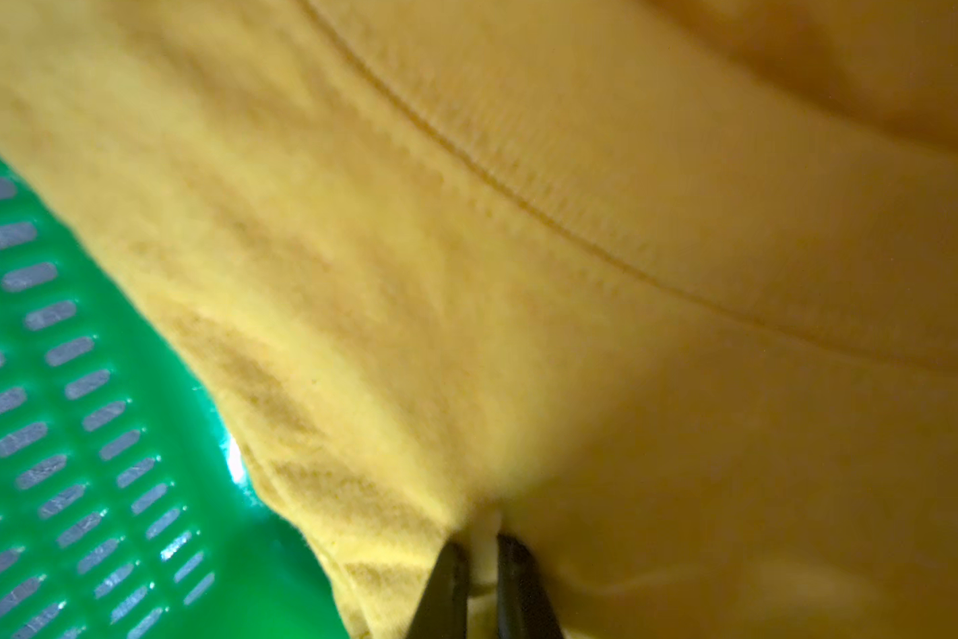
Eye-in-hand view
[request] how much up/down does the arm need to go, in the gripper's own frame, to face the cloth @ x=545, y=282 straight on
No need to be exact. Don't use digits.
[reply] Six centimetres up
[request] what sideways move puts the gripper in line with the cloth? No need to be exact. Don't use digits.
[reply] One centimetre to the right
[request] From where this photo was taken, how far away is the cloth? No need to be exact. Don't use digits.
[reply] Seven centimetres
